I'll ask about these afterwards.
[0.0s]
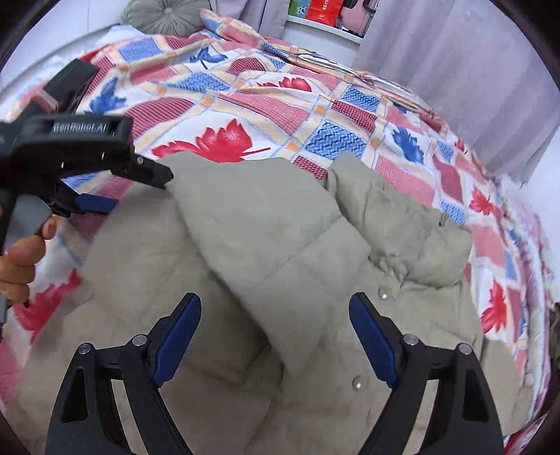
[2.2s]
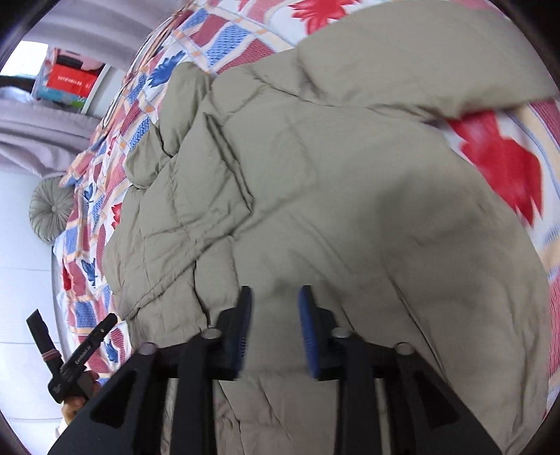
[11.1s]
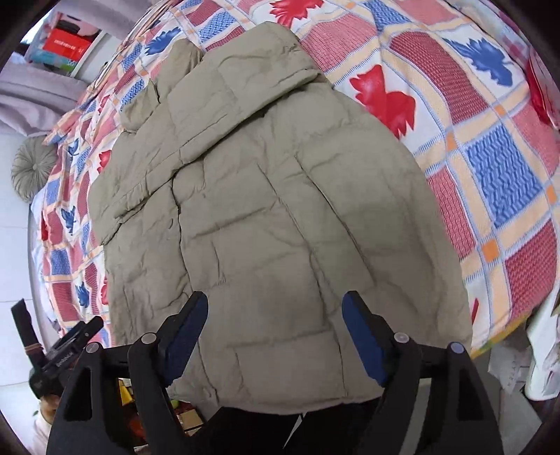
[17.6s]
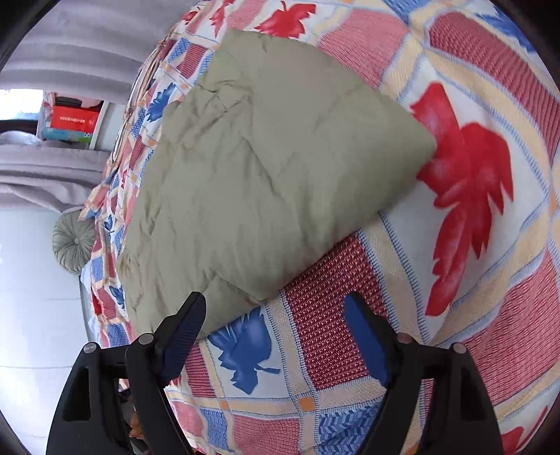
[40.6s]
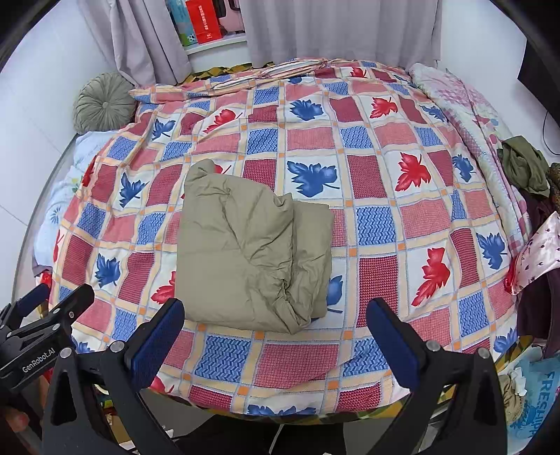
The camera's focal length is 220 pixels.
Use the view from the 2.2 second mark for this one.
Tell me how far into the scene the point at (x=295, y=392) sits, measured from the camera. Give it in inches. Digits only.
5.0

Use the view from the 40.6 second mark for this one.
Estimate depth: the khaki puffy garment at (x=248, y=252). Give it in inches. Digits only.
14.4

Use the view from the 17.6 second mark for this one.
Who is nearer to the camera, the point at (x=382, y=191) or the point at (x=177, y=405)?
point at (x=382, y=191)

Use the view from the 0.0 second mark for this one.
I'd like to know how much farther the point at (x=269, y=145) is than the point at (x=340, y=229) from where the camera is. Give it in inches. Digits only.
4.2

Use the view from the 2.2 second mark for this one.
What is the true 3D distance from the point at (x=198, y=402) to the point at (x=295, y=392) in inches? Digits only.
4.5

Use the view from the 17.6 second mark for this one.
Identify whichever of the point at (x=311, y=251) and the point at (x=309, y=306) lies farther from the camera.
point at (x=309, y=306)

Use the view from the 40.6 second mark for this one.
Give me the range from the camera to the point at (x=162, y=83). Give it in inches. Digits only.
33.2

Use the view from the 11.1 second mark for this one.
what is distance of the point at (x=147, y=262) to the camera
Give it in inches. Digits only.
11.1

